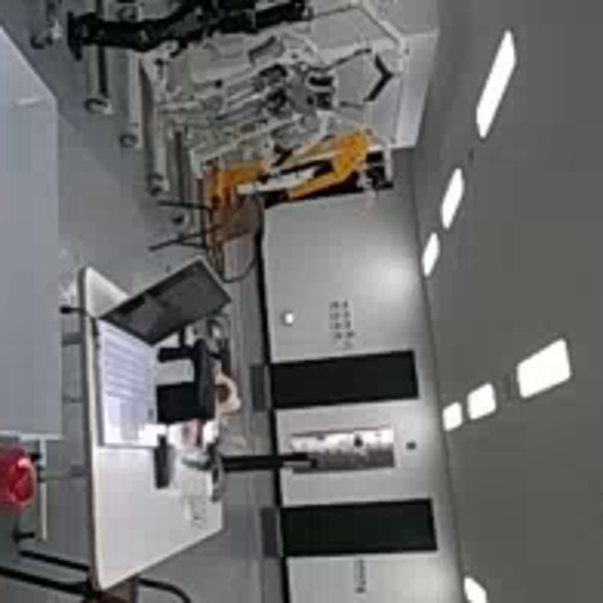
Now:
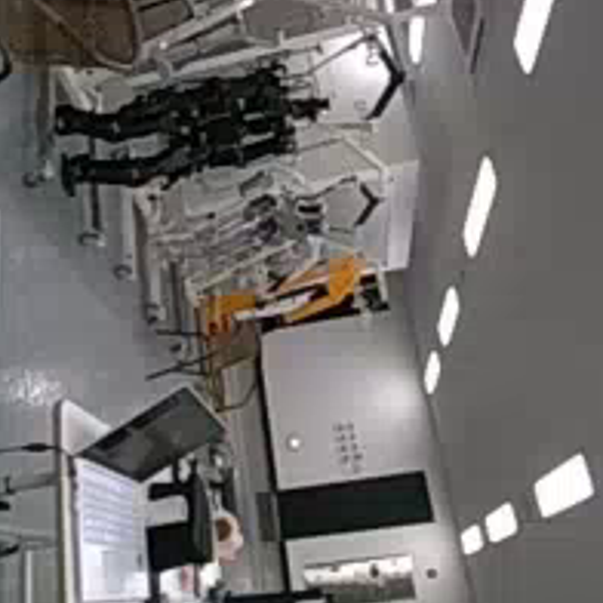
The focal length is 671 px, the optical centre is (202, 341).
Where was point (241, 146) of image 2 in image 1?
[255, 11]
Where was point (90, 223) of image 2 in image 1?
[97, 88]
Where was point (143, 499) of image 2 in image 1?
[153, 361]
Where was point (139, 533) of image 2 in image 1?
[151, 390]
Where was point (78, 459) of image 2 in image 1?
[100, 322]
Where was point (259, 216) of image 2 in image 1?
[269, 87]
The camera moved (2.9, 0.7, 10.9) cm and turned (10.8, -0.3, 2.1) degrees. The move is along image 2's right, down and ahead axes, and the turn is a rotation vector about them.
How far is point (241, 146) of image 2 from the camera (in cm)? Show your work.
Match in image 1: (255, 11)
Lens distortion: small
With the camera's turn undone = (255, 11) rotated by (-10.8, 0.3, -2.1) degrees = (246, 155)
Shift in y = 155 - 146 = 9 px, too small to triangulate
Estimated depth ≈ 329.9 cm
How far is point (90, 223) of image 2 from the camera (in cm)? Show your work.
Match in image 1: (97, 88)
Lens distortion: small
With the camera's turn undone = (97, 88) rotated by (-10.8, 0.3, -2.1) degrees = (99, 228)
Shift in x = 99 - 90 = 9 px, too small to triangulate
Estimated depth ≈ 358.9 cm
